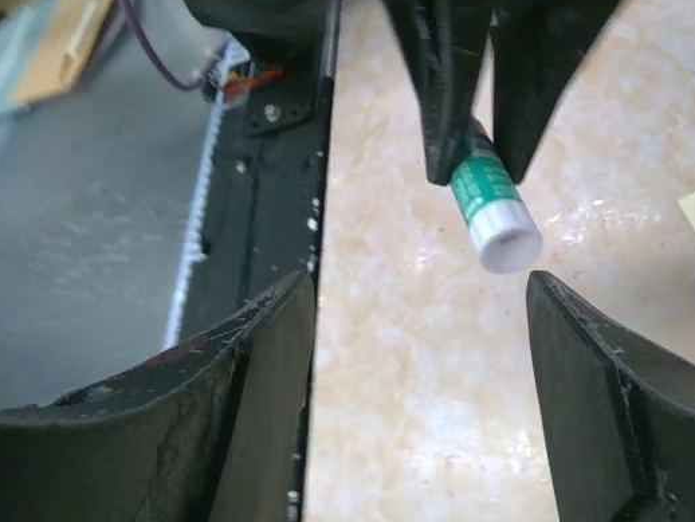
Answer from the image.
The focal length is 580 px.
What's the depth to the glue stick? 164 mm.
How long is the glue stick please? 40 mm.
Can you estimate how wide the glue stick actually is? 17 mm.
